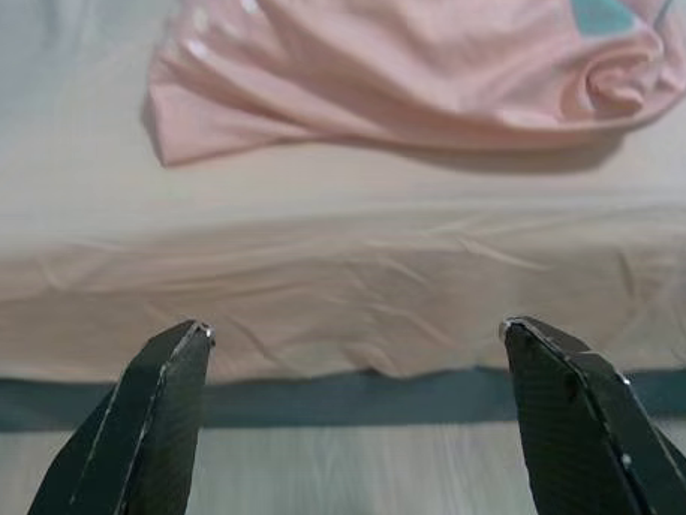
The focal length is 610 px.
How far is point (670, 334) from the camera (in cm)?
53.7
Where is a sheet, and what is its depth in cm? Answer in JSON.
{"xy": [17, 238], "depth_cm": 46.4}
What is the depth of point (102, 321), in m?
0.506
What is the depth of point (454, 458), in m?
0.753
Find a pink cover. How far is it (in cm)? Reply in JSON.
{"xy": [453, 33], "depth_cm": 39.0}
